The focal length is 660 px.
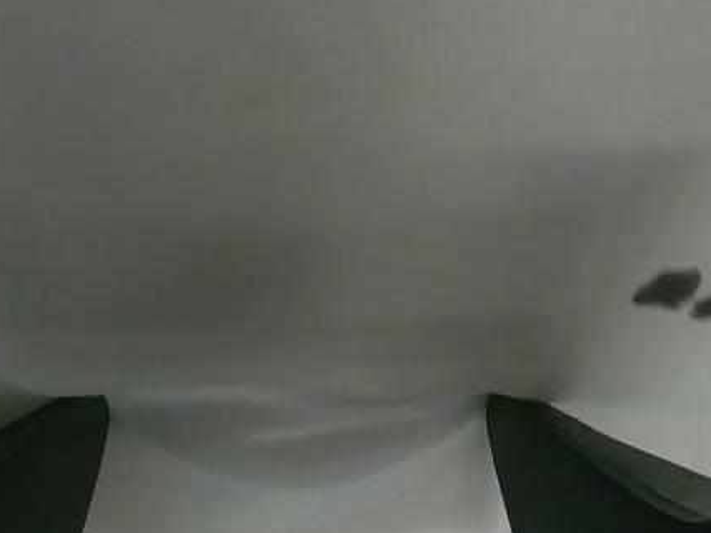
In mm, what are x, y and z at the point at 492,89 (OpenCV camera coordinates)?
(21, -27, 106)

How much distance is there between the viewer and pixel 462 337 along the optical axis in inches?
5.25

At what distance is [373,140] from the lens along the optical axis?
108 mm

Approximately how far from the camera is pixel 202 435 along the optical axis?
0.139m

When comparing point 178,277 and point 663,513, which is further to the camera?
point 178,277

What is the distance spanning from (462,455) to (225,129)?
0.095 m

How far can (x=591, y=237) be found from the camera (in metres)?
0.124

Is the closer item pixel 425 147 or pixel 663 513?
pixel 663 513

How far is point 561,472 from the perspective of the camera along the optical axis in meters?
0.110

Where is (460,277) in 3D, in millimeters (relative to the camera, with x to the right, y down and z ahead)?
(19, 2, 125)

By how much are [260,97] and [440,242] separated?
0.041 metres

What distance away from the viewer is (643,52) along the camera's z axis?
10.7 cm

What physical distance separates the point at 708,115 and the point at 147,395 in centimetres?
11.4

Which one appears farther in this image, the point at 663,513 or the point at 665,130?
the point at 665,130

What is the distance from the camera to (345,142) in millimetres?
107

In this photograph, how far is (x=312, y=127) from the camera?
105 mm
